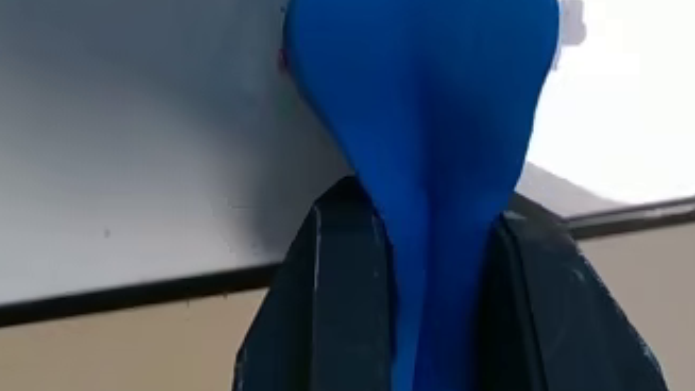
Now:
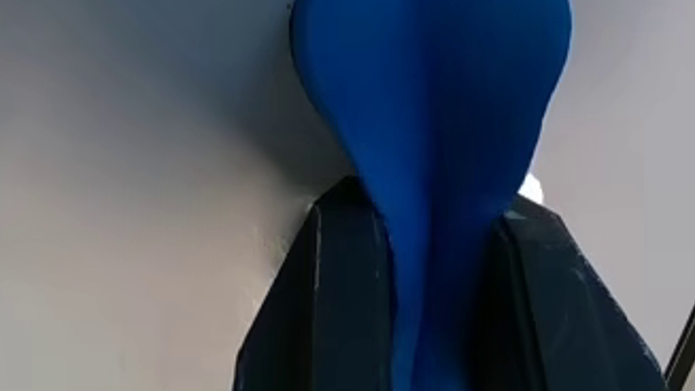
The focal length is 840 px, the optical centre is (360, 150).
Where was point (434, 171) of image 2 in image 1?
moved
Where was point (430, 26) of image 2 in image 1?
moved
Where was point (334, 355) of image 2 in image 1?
on the gripper
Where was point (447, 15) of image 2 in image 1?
moved
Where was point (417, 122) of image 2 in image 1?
moved
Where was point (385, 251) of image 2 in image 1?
on the gripper
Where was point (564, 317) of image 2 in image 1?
on the gripper
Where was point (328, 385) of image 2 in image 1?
on the gripper
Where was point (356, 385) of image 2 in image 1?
on the gripper
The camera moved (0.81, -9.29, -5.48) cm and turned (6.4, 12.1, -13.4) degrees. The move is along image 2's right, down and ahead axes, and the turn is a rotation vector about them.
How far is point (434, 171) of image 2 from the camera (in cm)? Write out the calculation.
Same point in image 1: it moved, so can't triangulate
Estimated depth ≈ 11.0 cm
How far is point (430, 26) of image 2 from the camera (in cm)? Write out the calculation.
Same point in image 1: it moved, so can't triangulate
Estimated depth ≈ 10.6 cm
